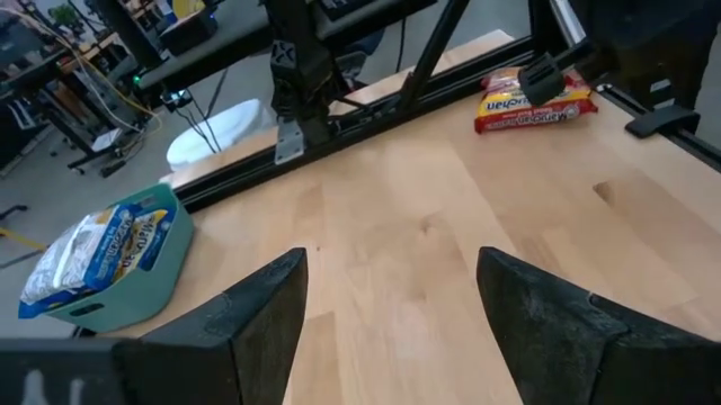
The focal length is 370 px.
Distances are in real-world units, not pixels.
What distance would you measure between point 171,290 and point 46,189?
4583 millimetres

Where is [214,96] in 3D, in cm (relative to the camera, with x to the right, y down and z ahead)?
(-149.0, -110.5, 364.4)

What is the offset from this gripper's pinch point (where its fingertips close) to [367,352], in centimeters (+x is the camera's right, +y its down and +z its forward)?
(-0.6, 11.1, 21.3)

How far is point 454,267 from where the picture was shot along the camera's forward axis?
1.152 ft

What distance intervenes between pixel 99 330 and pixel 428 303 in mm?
422

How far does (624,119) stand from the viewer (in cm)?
40.0

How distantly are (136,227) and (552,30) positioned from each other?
621 millimetres

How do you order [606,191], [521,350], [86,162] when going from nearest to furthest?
[521,350], [606,191], [86,162]

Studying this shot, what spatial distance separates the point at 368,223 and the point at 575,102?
0.890 feet

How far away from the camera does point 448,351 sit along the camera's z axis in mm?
297

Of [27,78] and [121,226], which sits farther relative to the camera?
[27,78]

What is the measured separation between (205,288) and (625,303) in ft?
1.463

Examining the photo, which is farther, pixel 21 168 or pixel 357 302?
pixel 21 168

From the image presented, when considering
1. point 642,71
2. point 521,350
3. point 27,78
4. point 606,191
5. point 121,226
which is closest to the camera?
point 521,350

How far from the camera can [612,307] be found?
68 mm

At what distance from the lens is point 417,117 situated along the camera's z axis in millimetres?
560

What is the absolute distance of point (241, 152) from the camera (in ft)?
2.277

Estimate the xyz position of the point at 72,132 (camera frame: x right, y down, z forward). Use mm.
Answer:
(-2935, -750, 3647)

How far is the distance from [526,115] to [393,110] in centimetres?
19.4

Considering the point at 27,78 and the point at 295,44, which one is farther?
the point at 27,78

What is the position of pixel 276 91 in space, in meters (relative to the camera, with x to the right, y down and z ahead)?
(-0.124, -0.165, 0.523)

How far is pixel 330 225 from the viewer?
46.1cm

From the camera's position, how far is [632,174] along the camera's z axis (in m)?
0.348

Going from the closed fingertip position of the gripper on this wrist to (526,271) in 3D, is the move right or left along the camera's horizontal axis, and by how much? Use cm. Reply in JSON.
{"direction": "right", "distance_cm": 2.9}

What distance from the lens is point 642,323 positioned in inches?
2.45

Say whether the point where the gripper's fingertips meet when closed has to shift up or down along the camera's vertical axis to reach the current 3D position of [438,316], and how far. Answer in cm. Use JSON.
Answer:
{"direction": "down", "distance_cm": 7.8}

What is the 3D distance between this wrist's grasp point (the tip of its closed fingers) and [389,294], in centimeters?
25.7
